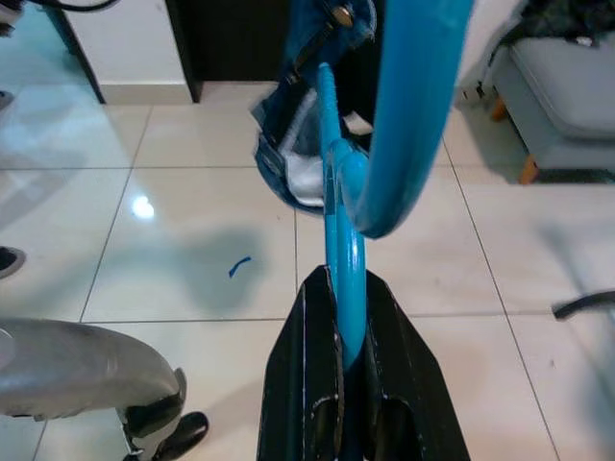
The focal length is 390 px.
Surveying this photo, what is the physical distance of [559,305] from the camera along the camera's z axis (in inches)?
39.77

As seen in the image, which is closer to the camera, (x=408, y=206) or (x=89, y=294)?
(x=408, y=206)

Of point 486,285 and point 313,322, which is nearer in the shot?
point 313,322

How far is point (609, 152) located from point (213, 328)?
3.775 feet

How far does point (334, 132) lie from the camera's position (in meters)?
0.126

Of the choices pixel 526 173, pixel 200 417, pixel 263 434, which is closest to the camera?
pixel 263 434

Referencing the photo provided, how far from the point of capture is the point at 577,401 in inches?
34.65

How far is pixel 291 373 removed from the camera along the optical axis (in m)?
0.068

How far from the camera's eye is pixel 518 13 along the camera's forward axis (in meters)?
1.216

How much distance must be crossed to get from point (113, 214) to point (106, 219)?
2.6cm

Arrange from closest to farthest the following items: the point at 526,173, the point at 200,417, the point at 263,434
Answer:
the point at 263,434
the point at 200,417
the point at 526,173

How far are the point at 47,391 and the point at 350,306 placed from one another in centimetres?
41.6

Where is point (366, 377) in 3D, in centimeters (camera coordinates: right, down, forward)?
(1.1, 2.8, 7.0)

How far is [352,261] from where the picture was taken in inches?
3.22

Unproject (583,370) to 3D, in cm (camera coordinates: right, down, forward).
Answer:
(66.0, 34.7, 91.9)

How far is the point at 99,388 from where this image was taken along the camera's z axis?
1.407 feet

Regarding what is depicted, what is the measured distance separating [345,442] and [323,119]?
0.099 m

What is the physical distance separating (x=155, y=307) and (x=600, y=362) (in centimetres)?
110.2

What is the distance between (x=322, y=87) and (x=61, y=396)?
16.52 inches

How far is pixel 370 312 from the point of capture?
79 mm

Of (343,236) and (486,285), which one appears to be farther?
(486,285)

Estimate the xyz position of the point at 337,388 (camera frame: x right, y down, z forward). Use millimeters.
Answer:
(5, 27, 64)

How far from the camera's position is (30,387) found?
1.162 ft
